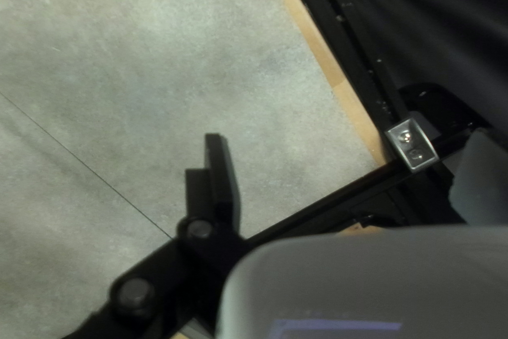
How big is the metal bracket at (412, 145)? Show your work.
Actual size ≈ 3.4 cm
Endpoints: (398, 123), (426, 166)
Size in the image = √((426 − 398)² + (166 − 123)²) = 51 px
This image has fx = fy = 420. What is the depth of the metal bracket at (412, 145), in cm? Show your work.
Distance from the camera = focal length × actual size ÷ size in the image = 420 × 3.4 ÷ 51 = 28.0 cm
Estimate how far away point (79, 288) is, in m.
0.366
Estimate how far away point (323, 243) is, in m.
0.081
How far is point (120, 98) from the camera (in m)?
0.260
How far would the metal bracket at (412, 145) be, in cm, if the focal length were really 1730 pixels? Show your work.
Distance from the camera = focal length × actual size ÷ size in the image = 1730 × 3.4 ÷ 51 = 115.3 cm
